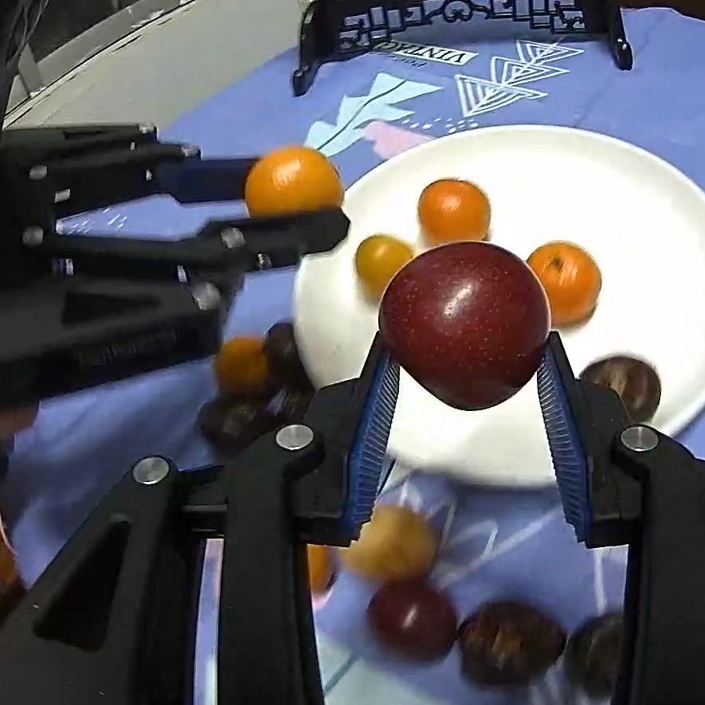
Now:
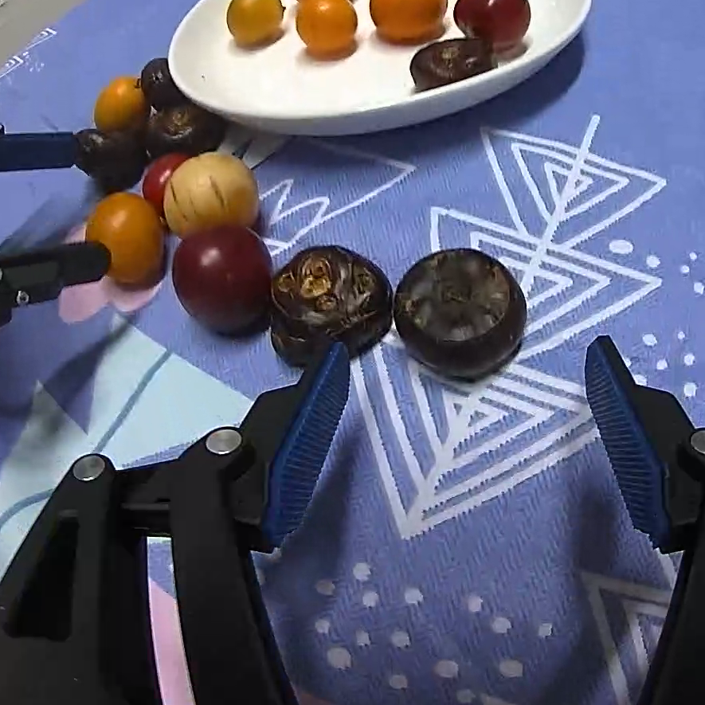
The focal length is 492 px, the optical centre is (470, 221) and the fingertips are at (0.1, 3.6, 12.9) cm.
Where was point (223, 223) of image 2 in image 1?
[407, 578]
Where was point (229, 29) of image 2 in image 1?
[357, 281]
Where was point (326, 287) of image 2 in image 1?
[517, 643]
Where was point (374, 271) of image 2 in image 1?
[555, 627]
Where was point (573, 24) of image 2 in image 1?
out of view
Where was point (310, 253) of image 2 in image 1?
[497, 613]
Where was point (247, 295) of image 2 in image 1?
[437, 638]
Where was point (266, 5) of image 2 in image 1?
[397, 257]
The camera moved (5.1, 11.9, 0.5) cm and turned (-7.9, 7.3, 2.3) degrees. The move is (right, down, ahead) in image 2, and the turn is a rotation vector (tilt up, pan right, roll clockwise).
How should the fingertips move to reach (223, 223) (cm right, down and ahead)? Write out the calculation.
Match in image 1: (407, 578)
Lens distortion: too large to triangulate
Estimated depth ≈ 16.6 cm
Right of the camera ≈ -9.1 cm
Down from the camera ≈ 0.1 cm
From the fingertips = (right, down, depth) − fingertips = (-9.1, 0.1, 16.6) − (0.1, 3.6, 12.9) = (-9.2, -3.5, 3.7) cm
If I closed now, would that point be between the fingertips? no
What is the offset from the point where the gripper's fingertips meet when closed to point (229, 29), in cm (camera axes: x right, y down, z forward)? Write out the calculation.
Match in image 1: (357, 281)
Lens distortion: too large to triangulate
Estimated depth ≈ 26.5 cm
Right of the camera ≈ -15.1 cm
Down from the camera ≈ -12.1 cm
From the fingertips = (right, down, depth) − fingertips = (-15.1, -12.1, 26.5) − (0.1, 3.6, 12.9) = (-15.2, -15.7, 13.6) cm
If I closed now, would that point be between the fingertips? no
